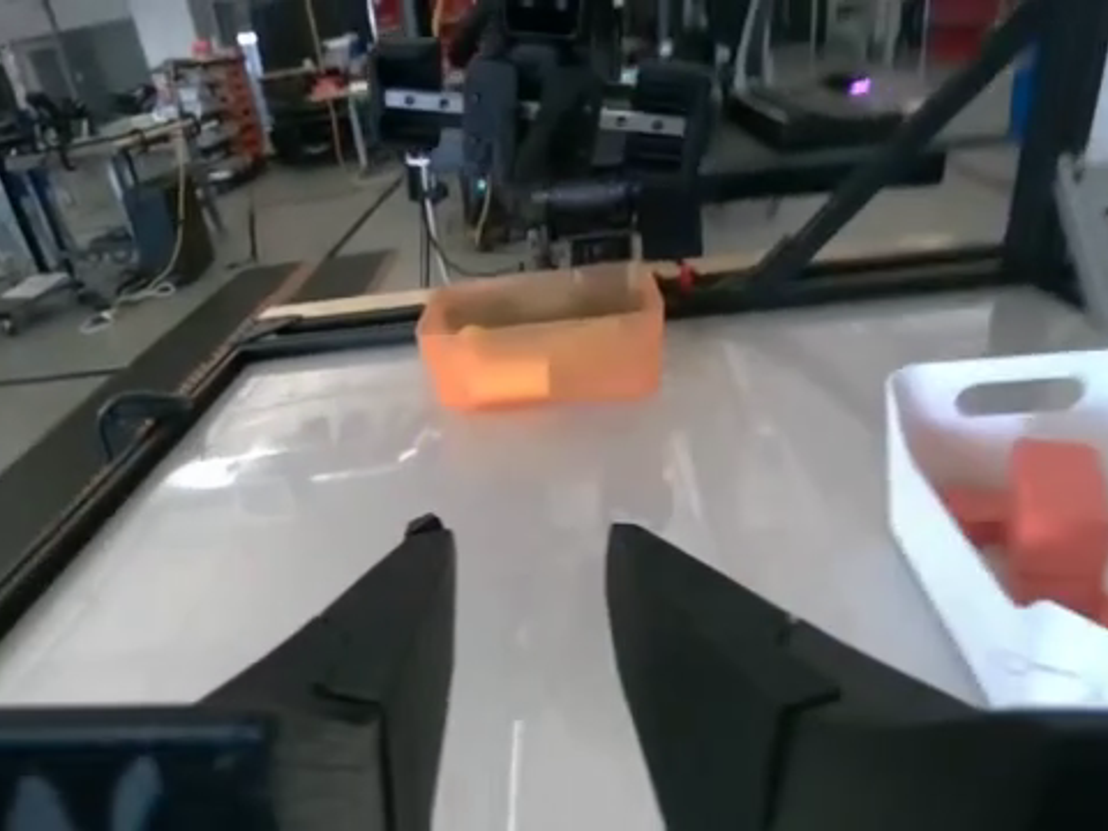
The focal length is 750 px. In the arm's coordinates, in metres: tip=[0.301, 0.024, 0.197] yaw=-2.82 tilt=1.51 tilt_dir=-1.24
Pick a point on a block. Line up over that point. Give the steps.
Block: pixel (1062, 511)
Spot straight below the gripper: below the image
Gap right in the image ~ 0.212 m
Gap up in the image ~ 0.164 m
Image right, in the arm's axes = (cos(yaw), sin(yaw)) = (cos(-2.82), sin(-2.82)) = (-0.949, -0.316)
Image up, in the arm's axes = (-sin(yaw), cos(yaw)) = (0.316, -0.949)
Move = gap right * image right + gap up * image up = 0.212 * (-0.949, -0.316) + 0.164 * (0.316, -0.949) = (-0.149, -0.223) m
Target = tip + move = (0.301, 0.024) + (-0.149, -0.223) = (0.152, -0.199) m
Distance to move = sqrt((-0.149)**2 + (-0.223)**2) = 0.268 m
Lined up before the move (within 0.02 m)? 0.268 >= 0.02, so no
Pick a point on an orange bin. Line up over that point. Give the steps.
Orange bin: pixel (543, 335)
Spot straight below the gripper: below the image
Gap right in the image ~ 0.030 m
Gap up in the image ~ 0.436 m
Image right, in the arm's axes = (cos(yaw), sin(yaw)) = (cos(-2.82), sin(-2.82)) = (-0.949, -0.316)
Image up, in the arm's axes = (-sin(yaw), cos(yaw)) = (0.316, -0.949)
Move = gap right * image right + gap up * image up = 0.030 * (-0.949, -0.316) + 0.436 * (0.316, -0.949) = (0.109, -0.423) m
Target = tip + move = (0.301, 0.024) + (0.109, -0.423) = (0.410, -0.399) m
Distance to move = sqrt(0.109**2 + (-0.423)**2) = 0.437 m
Lined up before the move (within 0.02 m)? 0.437 >= 0.02, so no
